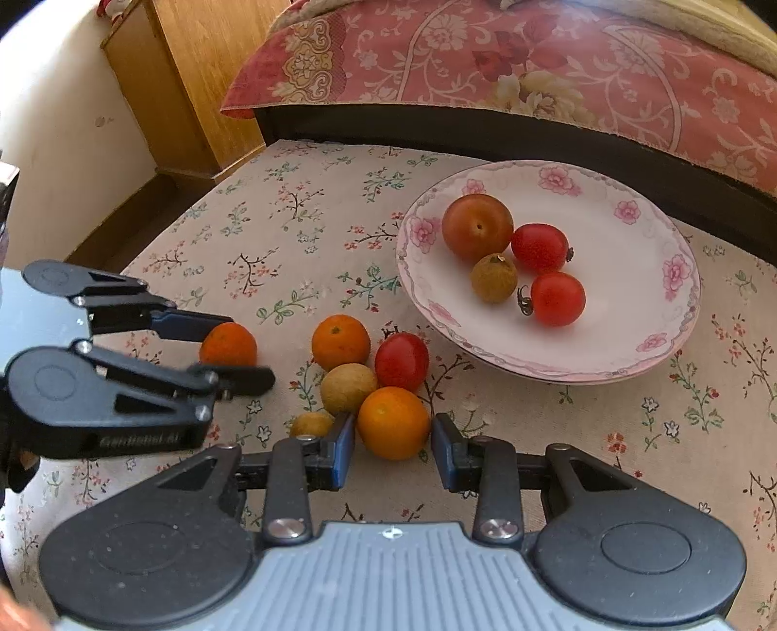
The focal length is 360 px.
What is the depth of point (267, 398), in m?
0.20
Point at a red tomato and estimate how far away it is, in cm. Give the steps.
Position in the image: (402, 360)
Edge pixels: (374, 356), (429, 365)
Apparent size = sqrt((429 - 374)^2 + (365 - 356)^2) = 56 px
True size ≈ 2.6 cm
Distance from the camera = focal length * true size / apparent size = 360 * 2.6 / 56 = 16.7 cm
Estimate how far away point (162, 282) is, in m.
0.28
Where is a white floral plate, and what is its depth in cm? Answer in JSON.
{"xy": [646, 311], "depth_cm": 16.6}
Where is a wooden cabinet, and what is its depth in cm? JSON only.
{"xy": [194, 83], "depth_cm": 53.8}
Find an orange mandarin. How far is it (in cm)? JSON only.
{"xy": [394, 423], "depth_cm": 13.3}
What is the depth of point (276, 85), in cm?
33.4
